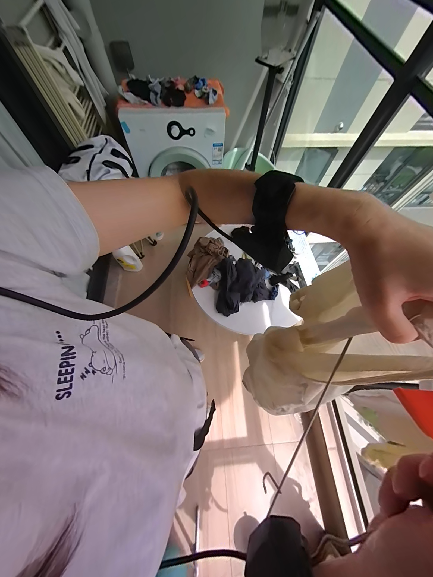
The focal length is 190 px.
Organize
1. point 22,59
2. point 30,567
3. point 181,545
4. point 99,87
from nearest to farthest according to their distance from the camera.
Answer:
point 30,567
point 22,59
point 181,545
point 99,87

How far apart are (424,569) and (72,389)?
24.4 centimetres

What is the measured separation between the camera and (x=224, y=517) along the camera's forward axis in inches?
40.80

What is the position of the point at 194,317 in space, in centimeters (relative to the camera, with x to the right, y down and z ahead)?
(-19.8, 25.9, 167.1)

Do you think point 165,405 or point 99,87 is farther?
point 99,87

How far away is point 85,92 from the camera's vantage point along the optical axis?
1.05m

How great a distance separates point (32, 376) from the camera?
0.13 m

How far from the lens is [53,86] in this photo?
0.94 metres

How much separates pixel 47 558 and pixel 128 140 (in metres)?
1.59

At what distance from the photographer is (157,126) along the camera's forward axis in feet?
3.59

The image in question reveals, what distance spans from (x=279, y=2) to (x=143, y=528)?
150.2cm

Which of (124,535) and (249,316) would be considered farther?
(249,316)

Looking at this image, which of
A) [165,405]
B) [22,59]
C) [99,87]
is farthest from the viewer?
[99,87]

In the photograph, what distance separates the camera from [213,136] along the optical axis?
1220 mm

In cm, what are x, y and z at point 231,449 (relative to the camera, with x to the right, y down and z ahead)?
(9.1, 99.1, 115.8)

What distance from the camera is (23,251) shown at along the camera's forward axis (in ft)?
0.46

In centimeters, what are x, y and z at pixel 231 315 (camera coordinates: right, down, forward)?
(8.2, 15.0, 106.0)

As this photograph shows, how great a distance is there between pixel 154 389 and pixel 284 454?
1.37 metres

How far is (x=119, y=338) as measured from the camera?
20.5 centimetres

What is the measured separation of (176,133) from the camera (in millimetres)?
1142

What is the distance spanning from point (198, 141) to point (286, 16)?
62.6 cm

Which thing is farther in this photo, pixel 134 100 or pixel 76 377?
pixel 134 100

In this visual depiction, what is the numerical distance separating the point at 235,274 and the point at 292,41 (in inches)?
59.85
